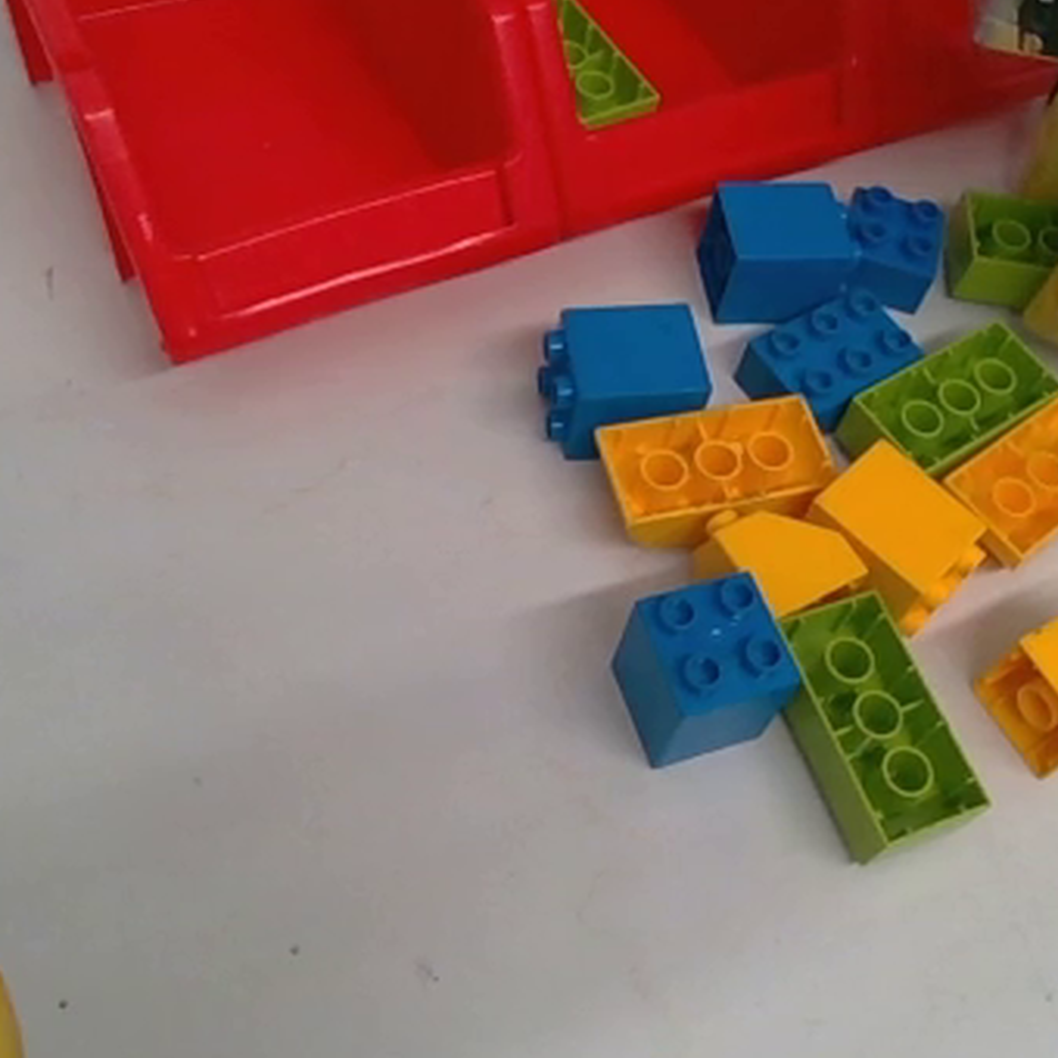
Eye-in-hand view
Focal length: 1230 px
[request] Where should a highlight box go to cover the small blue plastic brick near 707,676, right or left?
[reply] right
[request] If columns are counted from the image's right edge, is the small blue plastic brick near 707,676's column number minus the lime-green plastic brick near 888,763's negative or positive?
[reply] positive
